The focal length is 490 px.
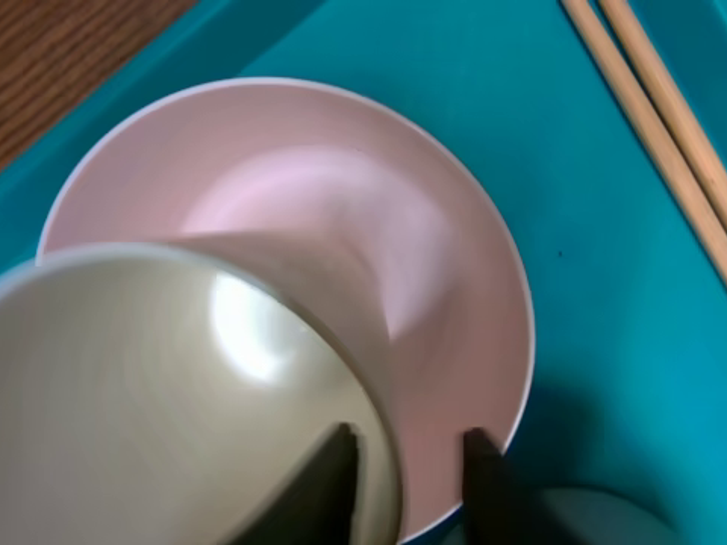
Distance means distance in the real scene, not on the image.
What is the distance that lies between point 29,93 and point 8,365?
0.373 ft

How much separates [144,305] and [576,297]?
4.94 inches

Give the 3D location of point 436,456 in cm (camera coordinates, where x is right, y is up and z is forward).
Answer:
(2.0, -5.0, 13.1)

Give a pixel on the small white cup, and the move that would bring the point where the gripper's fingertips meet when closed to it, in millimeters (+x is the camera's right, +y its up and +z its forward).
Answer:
(153, 409), offset (-61, -1, 35)

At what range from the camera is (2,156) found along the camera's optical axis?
177 mm

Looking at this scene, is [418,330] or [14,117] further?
[14,117]

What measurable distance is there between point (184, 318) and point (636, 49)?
0.147 m

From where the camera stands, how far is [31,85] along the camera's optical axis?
17.0 centimetres

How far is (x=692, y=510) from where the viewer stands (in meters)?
0.161

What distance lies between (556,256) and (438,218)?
0.042 m

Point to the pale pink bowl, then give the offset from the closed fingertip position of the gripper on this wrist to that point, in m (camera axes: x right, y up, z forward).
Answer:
(397, 212), offset (0.002, 0.052, 0.050)

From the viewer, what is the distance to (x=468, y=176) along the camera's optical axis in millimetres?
136

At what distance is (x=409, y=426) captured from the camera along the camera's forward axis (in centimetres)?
14.3

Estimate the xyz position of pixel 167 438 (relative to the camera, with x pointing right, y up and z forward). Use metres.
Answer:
(-0.050, -0.042, 0.130)

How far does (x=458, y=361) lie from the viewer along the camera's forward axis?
0.460 ft

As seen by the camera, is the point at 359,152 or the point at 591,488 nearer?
the point at 359,152

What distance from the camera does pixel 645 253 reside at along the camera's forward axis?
14.6 centimetres

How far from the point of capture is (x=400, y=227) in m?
0.146

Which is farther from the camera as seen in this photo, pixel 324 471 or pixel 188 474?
pixel 188 474
